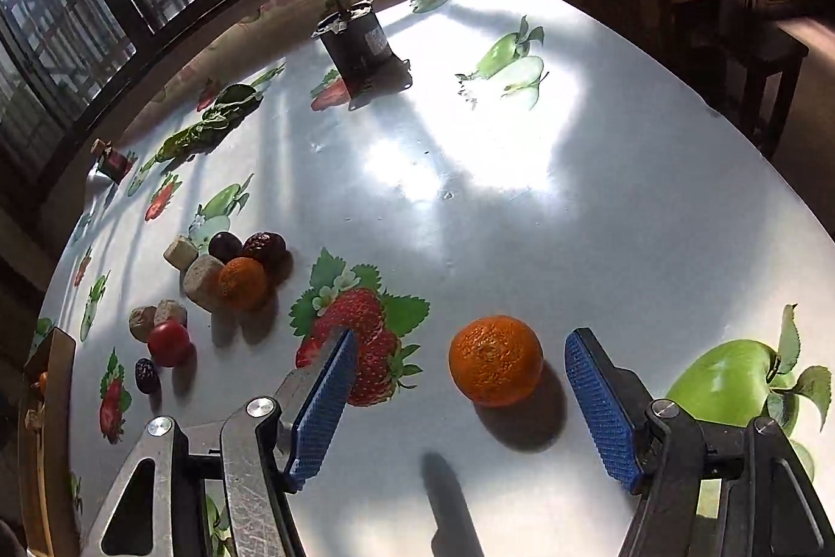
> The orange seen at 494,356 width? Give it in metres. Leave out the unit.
0.032
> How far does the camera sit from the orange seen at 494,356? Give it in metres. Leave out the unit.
0.117
